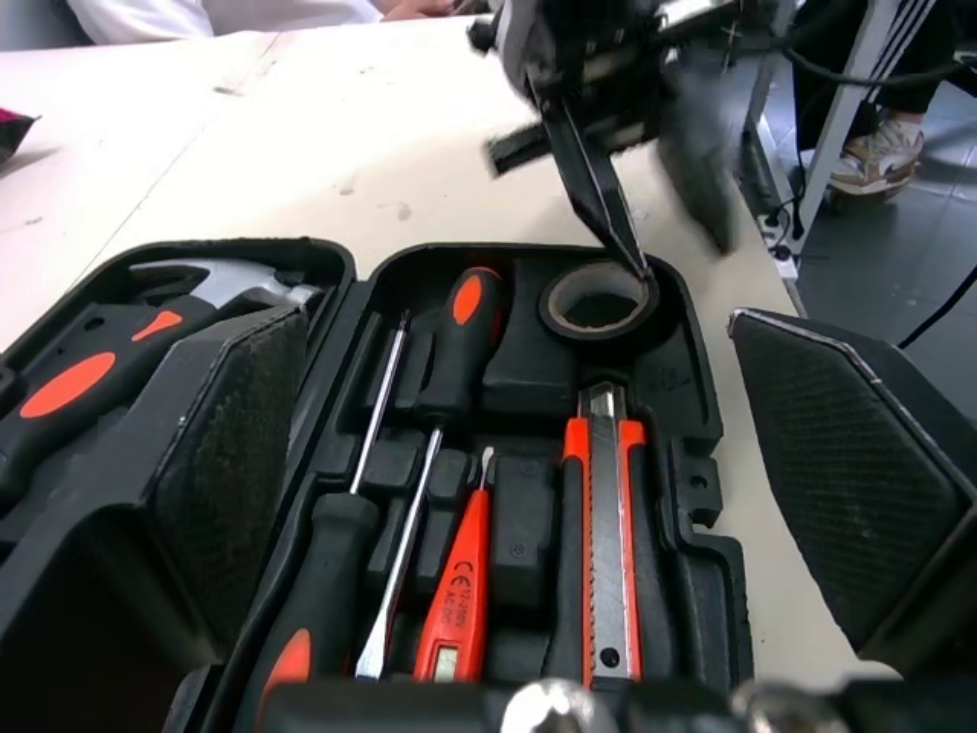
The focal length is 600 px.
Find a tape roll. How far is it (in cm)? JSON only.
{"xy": [557, 313], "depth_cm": 25.5}
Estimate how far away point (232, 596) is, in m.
0.070
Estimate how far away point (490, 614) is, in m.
0.186
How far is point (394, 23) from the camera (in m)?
0.752
